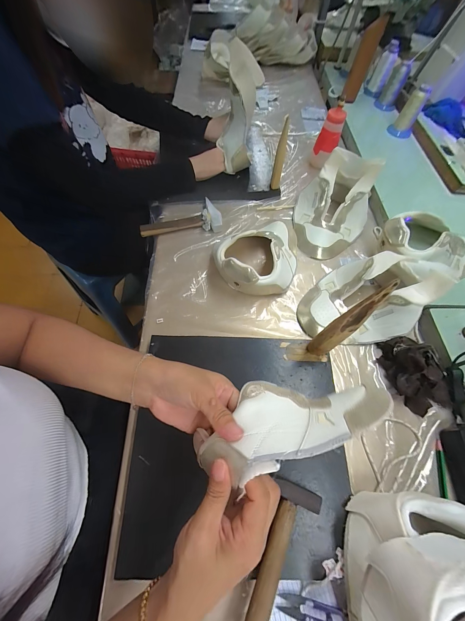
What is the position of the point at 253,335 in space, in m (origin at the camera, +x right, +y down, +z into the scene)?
(0.039, 0.045, 0.445)

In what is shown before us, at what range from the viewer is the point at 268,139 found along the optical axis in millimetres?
772

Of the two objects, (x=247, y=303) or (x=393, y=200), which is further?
(x=393, y=200)

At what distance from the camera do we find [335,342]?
14.22 inches

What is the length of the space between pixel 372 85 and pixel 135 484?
1326 mm

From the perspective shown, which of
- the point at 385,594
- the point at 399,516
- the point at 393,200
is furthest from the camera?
the point at 393,200

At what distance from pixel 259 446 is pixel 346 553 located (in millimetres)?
228

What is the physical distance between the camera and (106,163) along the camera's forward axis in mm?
615

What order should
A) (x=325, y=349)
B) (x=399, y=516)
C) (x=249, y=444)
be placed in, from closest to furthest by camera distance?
(x=249, y=444), (x=399, y=516), (x=325, y=349)

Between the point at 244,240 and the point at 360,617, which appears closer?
the point at 360,617

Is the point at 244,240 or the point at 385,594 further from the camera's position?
the point at 244,240

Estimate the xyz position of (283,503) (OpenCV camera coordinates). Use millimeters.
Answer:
(65, 244, 311)

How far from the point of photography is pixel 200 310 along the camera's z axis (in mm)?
470

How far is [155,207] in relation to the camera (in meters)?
0.635

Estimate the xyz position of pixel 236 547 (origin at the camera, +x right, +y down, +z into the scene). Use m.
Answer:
(0.003, 0.184, 0.190)

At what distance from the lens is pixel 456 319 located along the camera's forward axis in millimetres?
460

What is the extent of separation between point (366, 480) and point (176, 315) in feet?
1.293

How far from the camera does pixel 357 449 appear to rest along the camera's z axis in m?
0.373

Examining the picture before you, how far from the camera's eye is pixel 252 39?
35.61 inches

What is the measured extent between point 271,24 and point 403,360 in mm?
1234

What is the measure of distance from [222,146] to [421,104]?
22.92 inches

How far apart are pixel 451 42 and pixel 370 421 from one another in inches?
47.16

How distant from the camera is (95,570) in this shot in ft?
0.998
